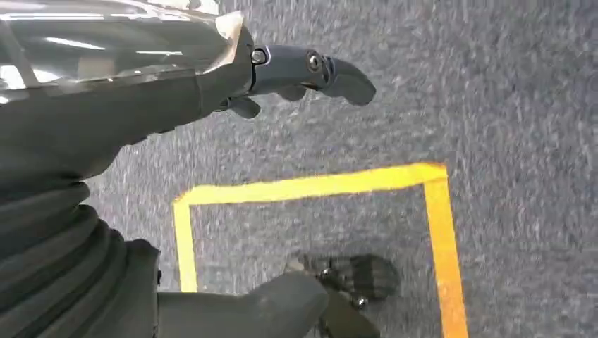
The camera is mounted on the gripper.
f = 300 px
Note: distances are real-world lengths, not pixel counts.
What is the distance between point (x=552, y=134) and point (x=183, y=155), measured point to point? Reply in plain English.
The actual distance between point (x=552, y=134) and point (x=183, y=155) is close to 467 millimetres.
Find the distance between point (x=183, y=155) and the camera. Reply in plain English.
Measured from the camera, point (x=183, y=155) is 428 millimetres away.
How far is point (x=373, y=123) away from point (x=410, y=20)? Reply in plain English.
The real-world distance between point (x=373, y=123) and point (x=410, y=20) is approximately 134 millimetres.
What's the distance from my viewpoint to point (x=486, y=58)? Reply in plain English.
The camera's distance to point (x=486, y=58) comes out to 357 millimetres.
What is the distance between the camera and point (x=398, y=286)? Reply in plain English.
Relative to the camera, point (x=398, y=286) sits at a depth of 381 millimetres.
